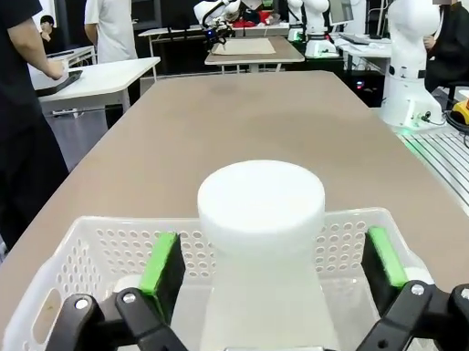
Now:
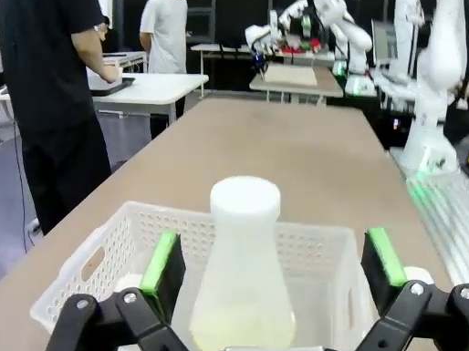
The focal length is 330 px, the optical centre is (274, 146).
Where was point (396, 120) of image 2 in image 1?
[360, 81]
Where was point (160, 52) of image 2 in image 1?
[107, 41]
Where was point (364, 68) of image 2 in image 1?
[323, 30]
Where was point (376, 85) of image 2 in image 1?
[337, 46]
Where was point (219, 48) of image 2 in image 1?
[167, 31]
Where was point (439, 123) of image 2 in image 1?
[420, 74]
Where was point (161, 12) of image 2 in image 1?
[104, 0]
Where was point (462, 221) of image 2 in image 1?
[463, 174]
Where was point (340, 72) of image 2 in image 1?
[297, 38]
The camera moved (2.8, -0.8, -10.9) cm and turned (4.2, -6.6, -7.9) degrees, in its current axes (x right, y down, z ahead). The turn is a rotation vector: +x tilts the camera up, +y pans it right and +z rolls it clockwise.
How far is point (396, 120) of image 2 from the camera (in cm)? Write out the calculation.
In image 1: (360, 81)
Lens distortion: too large to triangulate
Depth by eye ~ 294.2 cm
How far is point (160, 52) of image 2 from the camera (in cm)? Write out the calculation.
In image 1: (107, 41)
Lens distortion: too large to triangulate
Depth by eye ~ 259.2 cm
